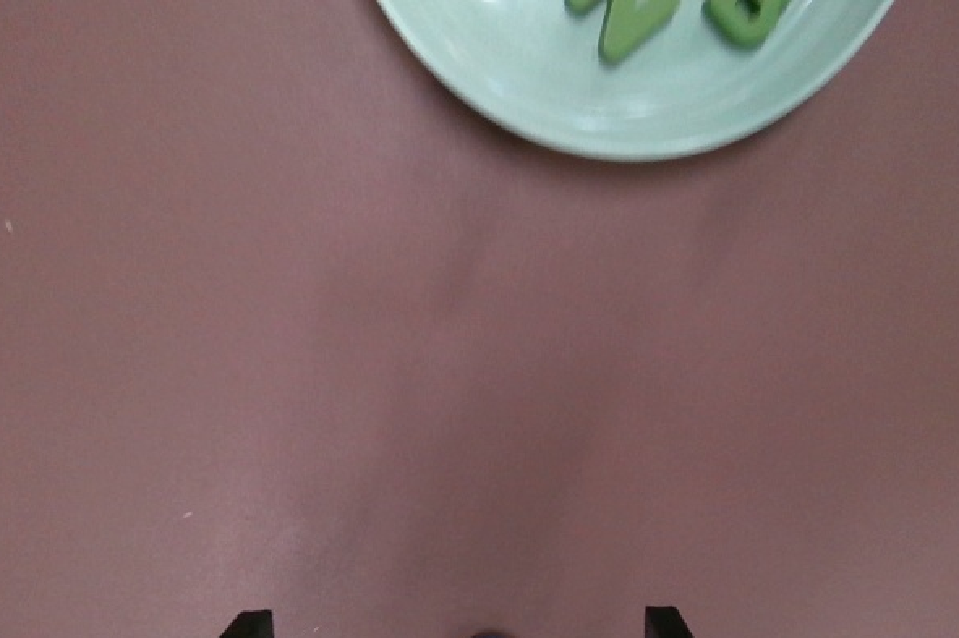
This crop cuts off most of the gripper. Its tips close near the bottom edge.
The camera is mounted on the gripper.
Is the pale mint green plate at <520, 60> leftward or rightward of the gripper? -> Measured against the claw, the pale mint green plate at <520, 60> lies right.
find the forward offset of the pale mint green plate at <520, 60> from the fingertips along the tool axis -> The along-axis distance from the fingertips to the pale mint green plate at <520, 60> works out to 7.6 cm.
